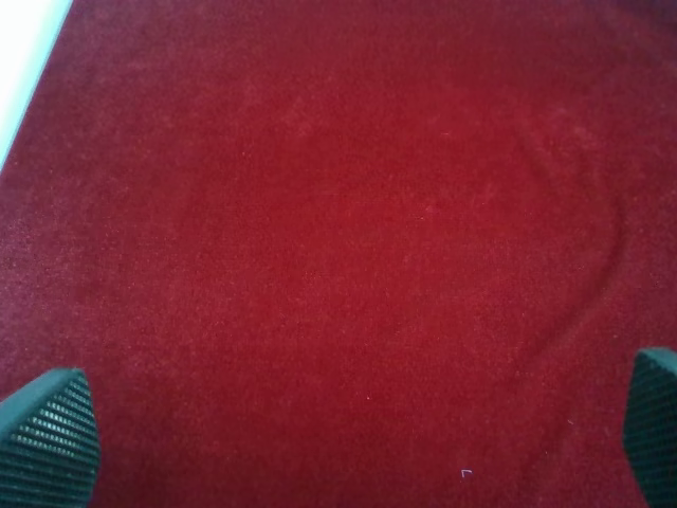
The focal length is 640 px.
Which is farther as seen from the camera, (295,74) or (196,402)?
(295,74)

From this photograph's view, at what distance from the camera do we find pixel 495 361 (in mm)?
379

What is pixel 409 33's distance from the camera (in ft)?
1.771

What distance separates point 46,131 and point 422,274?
0.978ft

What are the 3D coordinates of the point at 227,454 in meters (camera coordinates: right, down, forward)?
(-0.061, 0.108, 0.350)

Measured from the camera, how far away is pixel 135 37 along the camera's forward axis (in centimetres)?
54.0

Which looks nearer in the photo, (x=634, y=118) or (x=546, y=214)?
(x=546, y=214)

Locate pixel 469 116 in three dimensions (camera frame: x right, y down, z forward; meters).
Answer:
(0.096, -0.104, 0.488)

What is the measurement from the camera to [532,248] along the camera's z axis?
16.68 inches

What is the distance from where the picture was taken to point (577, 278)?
41.1 centimetres

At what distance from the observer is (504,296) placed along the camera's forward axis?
40.4cm

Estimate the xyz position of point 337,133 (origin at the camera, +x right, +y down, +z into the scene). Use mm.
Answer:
(-3, -90, 479)

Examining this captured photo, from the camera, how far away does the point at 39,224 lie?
43.5cm

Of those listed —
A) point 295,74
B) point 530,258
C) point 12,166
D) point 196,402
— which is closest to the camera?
point 196,402

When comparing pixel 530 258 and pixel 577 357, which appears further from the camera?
pixel 530 258

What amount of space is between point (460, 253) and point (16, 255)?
28.8 cm

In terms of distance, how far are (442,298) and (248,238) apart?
0.437 feet

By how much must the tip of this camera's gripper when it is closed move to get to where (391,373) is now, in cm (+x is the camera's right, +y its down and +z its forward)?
(2.5, 4.1, 25.6)

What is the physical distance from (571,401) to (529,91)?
0.250 m

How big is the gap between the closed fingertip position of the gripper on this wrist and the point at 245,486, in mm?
246

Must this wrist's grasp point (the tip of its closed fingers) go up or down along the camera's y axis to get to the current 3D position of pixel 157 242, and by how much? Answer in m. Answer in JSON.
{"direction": "up", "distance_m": 0.036}

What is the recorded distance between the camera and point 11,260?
1.377 feet

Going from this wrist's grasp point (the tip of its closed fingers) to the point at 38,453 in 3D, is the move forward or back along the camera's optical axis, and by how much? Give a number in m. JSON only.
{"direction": "back", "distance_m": 0.020}

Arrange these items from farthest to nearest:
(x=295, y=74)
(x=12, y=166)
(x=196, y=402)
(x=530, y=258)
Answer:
(x=295, y=74) → (x=12, y=166) → (x=530, y=258) → (x=196, y=402)

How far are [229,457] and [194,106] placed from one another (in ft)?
0.892

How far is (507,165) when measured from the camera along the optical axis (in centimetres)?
46.2

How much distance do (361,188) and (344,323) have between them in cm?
10.6
